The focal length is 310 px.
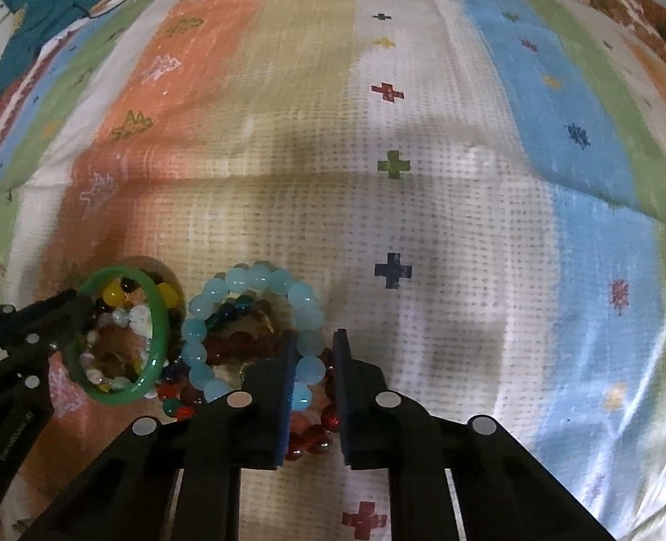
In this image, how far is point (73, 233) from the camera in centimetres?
15.6

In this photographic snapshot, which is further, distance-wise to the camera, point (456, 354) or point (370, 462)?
point (456, 354)

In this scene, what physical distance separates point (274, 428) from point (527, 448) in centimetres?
12.5

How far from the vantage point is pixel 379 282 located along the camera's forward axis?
0.444 feet

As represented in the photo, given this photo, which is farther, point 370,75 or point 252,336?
point 370,75

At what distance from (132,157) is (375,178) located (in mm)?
160

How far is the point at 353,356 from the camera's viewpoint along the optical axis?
0.13 meters

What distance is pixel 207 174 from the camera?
162 mm

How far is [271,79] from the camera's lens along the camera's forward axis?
17.9 centimetres

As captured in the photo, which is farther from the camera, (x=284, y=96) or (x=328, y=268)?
(x=284, y=96)

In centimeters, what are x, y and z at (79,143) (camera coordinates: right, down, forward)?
(-21.6, -11.0, 18.2)

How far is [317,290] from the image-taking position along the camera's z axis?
5.39 inches

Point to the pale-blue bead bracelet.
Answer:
(254, 277)

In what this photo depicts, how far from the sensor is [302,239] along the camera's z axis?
0.14 meters

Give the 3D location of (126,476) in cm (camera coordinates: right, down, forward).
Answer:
(-4.4, 4.5, 4.5)

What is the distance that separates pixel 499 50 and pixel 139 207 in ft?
0.97

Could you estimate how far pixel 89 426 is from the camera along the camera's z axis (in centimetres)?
12.3

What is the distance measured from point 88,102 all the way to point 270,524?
367 millimetres
